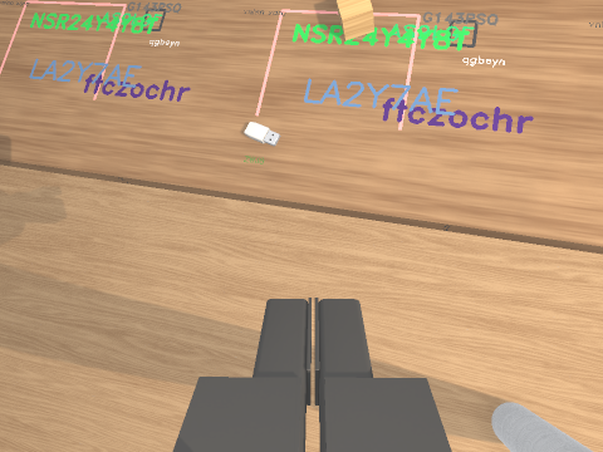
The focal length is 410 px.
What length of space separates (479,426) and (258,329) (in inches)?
22.22

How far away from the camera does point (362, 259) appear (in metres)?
1.047

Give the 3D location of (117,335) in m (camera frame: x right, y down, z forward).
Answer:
(-0.507, 0.303, 1.146)

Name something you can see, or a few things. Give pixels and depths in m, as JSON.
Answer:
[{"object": "USB stick", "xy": [261, 133], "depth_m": 0.394}, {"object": "block", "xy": [356, 18], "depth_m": 0.381}]

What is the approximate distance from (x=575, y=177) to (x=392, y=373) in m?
0.749

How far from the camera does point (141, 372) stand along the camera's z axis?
1.107 metres

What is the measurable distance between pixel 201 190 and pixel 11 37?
33.1 cm

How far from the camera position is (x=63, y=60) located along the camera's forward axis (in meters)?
0.481

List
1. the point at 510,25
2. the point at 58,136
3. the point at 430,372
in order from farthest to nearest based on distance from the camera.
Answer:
the point at 430,372
the point at 58,136
the point at 510,25

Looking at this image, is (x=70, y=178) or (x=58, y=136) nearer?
(x=58, y=136)

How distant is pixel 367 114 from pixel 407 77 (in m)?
0.052

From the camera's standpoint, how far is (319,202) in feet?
1.230

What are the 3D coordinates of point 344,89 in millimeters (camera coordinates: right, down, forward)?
(42, -132, 395)

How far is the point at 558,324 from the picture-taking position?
0.916 metres

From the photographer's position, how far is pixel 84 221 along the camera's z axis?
49.38 inches

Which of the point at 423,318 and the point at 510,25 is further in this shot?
the point at 423,318

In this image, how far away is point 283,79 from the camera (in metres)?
0.413

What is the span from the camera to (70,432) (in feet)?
3.647
